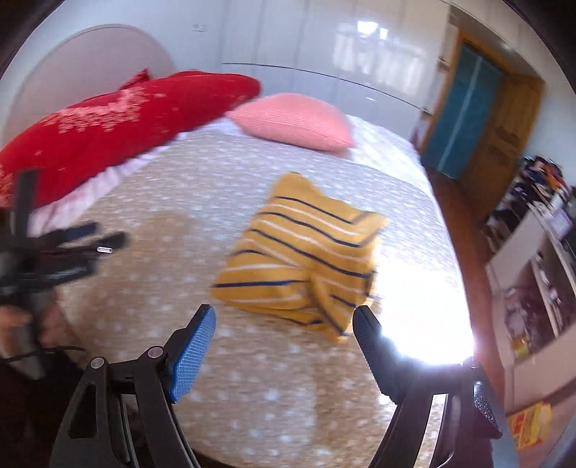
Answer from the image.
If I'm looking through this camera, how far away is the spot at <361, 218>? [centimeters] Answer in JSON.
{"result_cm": 41.7}
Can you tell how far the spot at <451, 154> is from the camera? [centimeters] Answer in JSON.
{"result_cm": 228.3}
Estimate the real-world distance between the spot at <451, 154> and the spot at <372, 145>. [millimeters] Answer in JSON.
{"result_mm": 2471}
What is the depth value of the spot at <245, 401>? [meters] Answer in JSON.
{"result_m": 0.248}
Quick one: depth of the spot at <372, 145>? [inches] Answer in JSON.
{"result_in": 38.2}
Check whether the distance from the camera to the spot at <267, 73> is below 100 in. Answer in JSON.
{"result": true}
